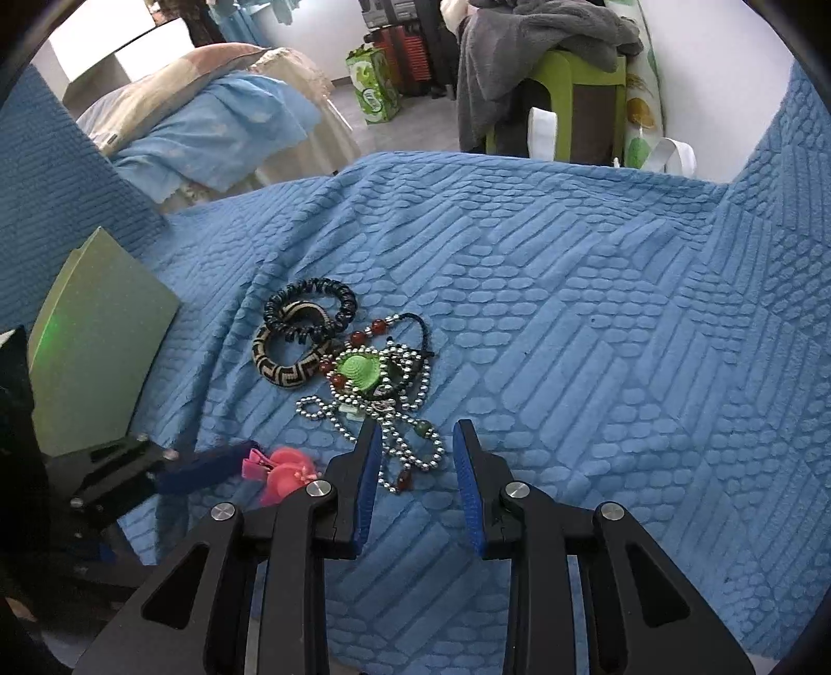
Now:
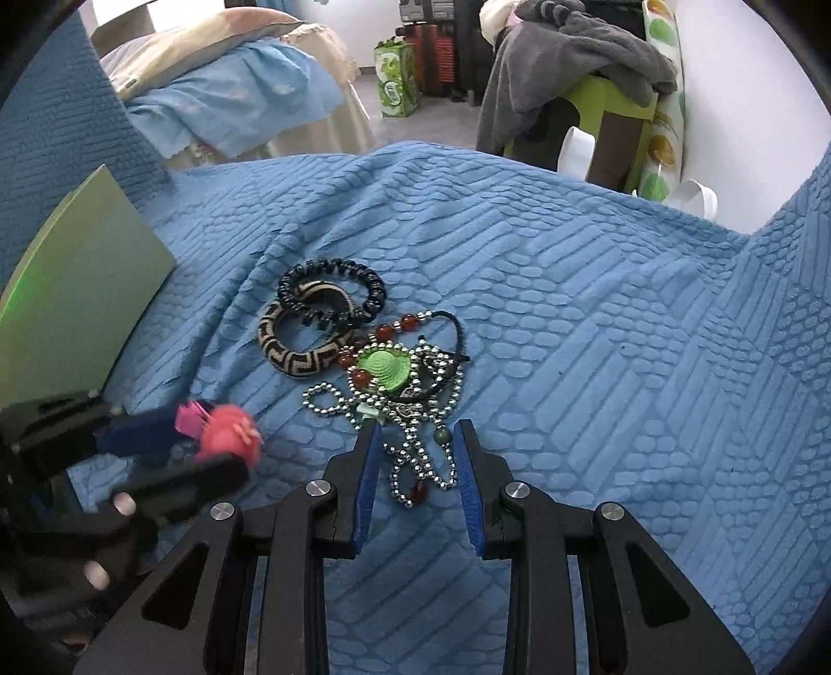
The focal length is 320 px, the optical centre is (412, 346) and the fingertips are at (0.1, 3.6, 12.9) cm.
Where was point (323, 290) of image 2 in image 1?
[303, 308]
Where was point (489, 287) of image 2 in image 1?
[451, 283]
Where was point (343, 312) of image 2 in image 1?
[317, 326]
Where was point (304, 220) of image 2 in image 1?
[283, 248]
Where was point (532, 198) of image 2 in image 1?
[493, 187]
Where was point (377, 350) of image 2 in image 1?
[352, 355]
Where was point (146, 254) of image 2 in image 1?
[152, 299]
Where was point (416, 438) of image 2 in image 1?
[393, 430]
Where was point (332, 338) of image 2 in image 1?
[312, 350]
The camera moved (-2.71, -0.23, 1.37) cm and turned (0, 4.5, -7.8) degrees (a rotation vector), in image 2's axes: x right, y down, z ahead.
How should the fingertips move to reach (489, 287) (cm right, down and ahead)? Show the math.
Same point in image 1: (451, 283)
Lens distortion: small
With the camera's turn undone = (451, 283) rotated by (0, -4.5, 7.8) degrees = (434, 288)
Parallax in x = 434 - 489 = -55 px
Pixels from centre = 434 - 412 = 22 px
Depth = (focal length * move right - pixels from centre * move ahead) / parallax = (320 * (-2.71) - 22 * 1.37) / (-55) = (-867.2 - 30.14) / (-55) = -897.34 / (-55) = 16.3 cm
Right of the camera = (x - centre x) * depth / focal length = (489 - 412) * 16.3 / 320 = 3.9 cm
Down from the camera = (y - centre y) * depth / focal length = (287 - 346) * 16.3 / 320 = -3.0 cm
Offset = (right, down, depth) - fingertips = (3.9, -3.0, 16.3) - (0.1, 3.6, 12.9) = (3.8, -6.6, 3.4) cm
Would the fingertips close on that exact spot? no
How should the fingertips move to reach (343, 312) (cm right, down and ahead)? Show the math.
Same point in image 1: (317, 326)
Lens distortion: small
With the camera's turn undone = (317, 326) rotated by (0, -4.5, 7.8) degrees = (293, 311)
Parallax in x = 293 - 343 = -50 px
Pixels from centre = 293 - 412 = -119 px
Depth = (focal length * move right - pixels from centre * move ahead) / parallax = (320 * (-2.71) - (-119) * 1.37) / (-50) = (-867.2 - (-163.03)) / (-50) = -704.17 / (-50) = 14.1 cm
Right of the camera = (x - centre x) * depth / focal length = (343 - 412) * 14.1 / 320 = -3.0 cm
Down from the camera = (y - centre y) * depth / focal length = (312 - 346) * 14.1 / 320 = -1.5 cm
Offset = (right, down, depth) - fingertips = (-3.0, -1.5, 14.1) - (0.1, 3.6, 12.9) = (-3.1, -5.1, 1.2) cm
Would the fingertips close on that exact spot? no
